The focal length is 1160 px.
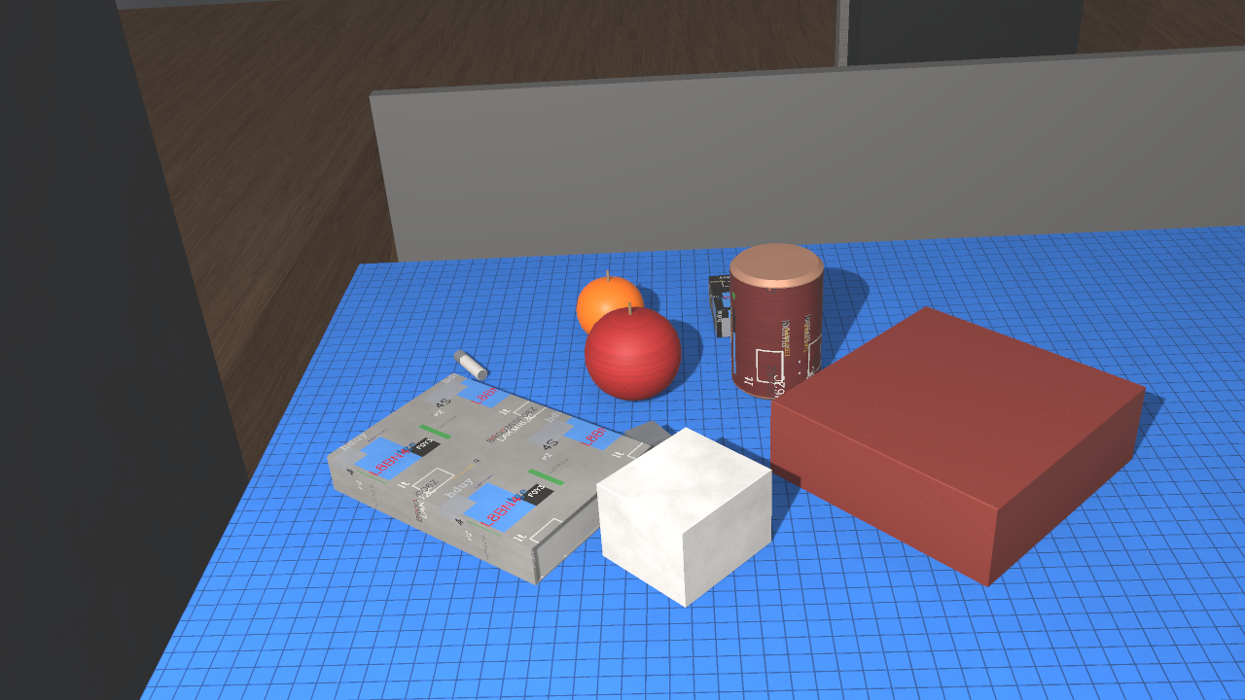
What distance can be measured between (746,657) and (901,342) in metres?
0.30

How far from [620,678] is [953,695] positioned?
0.19 metres

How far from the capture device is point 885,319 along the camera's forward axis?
1051mm

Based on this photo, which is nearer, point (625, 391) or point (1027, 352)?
point (1027, 352)

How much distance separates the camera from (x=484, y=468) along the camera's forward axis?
838 mm

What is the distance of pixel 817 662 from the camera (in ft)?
2.29

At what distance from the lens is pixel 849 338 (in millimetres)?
1025

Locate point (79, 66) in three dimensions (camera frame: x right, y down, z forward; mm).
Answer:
(-481, -251, 1029)

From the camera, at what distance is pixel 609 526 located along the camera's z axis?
77.2 centimetres

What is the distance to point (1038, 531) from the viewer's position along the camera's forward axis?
0.77m

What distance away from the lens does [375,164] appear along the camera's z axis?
11.058 ft

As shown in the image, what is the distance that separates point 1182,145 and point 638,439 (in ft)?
2.75

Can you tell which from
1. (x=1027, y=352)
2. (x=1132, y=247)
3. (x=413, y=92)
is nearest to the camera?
(x=1027, y=352)

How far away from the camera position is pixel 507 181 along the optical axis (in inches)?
54.17

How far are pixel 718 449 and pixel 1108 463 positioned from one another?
0.916 ft

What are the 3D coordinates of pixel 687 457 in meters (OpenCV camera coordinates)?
(0.043, 0.072, 0.781)

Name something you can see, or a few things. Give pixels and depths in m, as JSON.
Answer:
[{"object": "book", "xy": [485, 473], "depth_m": 0.832}, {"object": "box", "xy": [685, 514], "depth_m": 0.729}]

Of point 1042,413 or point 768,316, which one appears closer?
point 1042,413
